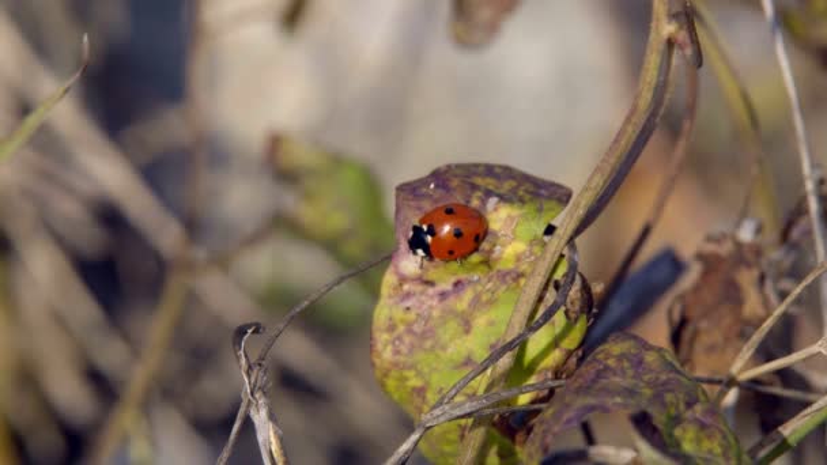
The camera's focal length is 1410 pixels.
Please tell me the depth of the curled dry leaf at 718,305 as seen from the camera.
Maybe 12.8 centimetres.
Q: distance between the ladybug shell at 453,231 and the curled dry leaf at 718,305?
Somewhere around 2.9 centimetres.
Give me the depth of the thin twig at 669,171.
I'd say 12.8 centimetres.
